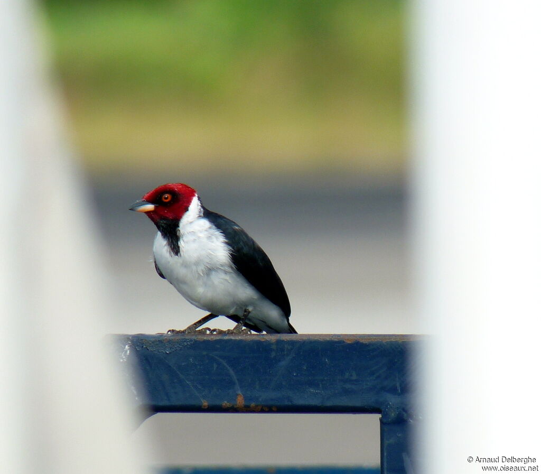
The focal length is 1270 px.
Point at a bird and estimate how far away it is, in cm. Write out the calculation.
Pixel: (213, 262)
Endpoints: (147, 193), (282, 332)
Size in the image = √((282 - 147)² + (332 - 193)²) = 194 px
True size ≈ 13.0 cm
Depth = focal length × true size / size in the image = 1270 × 13.0 / 194 = 85.1 cm
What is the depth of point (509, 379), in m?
0.44
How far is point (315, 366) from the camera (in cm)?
59.6
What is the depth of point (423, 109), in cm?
43.9
